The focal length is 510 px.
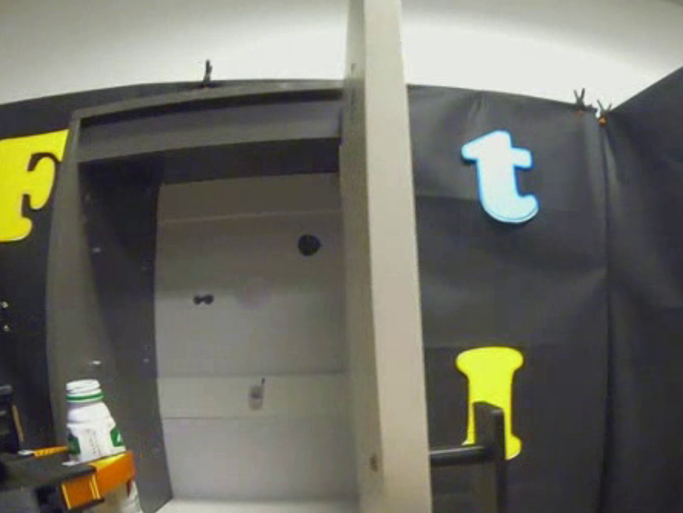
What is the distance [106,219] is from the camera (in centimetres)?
49.2

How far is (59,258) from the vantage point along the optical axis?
0.404 metres

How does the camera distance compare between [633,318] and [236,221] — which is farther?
[633,318]

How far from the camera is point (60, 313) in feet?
1.294

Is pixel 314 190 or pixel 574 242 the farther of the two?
pixel 574 242

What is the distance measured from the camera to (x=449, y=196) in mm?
1021

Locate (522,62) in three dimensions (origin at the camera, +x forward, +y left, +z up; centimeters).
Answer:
(124.4, -48.6, 64.2)

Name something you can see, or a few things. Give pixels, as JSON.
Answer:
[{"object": "open door", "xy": [386, 279]}]

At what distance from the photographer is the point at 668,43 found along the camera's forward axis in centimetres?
156.4

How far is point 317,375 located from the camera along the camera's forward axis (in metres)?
0.551

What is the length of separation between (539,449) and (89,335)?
0.883 meters

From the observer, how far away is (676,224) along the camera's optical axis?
0.807 m

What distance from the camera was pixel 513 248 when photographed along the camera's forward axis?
996 millimetres

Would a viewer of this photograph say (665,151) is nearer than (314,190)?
No

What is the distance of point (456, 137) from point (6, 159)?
41.92 inches

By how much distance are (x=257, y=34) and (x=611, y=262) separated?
4.301 ft

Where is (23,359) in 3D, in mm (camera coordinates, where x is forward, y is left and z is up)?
(867, 680, -217)

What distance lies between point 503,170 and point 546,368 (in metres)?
0.502
